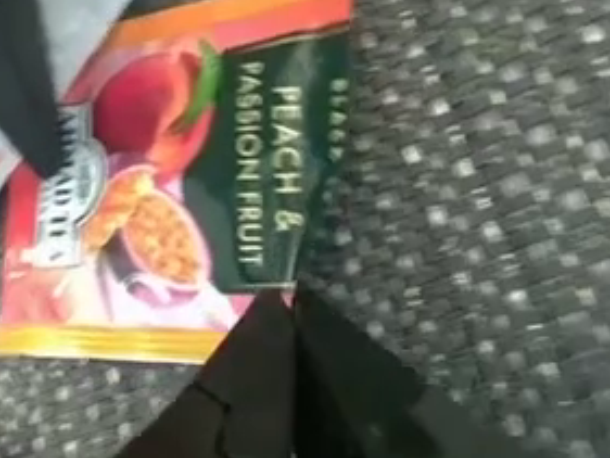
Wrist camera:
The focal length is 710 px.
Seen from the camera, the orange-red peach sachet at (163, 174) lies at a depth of 12.2 cm.
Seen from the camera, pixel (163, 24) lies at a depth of 12.8 cm.
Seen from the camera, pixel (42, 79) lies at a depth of 11.9 cm.
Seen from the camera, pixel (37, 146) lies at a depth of 12.4 cm.
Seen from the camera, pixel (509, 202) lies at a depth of 9.8 cm.
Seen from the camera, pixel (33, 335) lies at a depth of 12.9 cm.
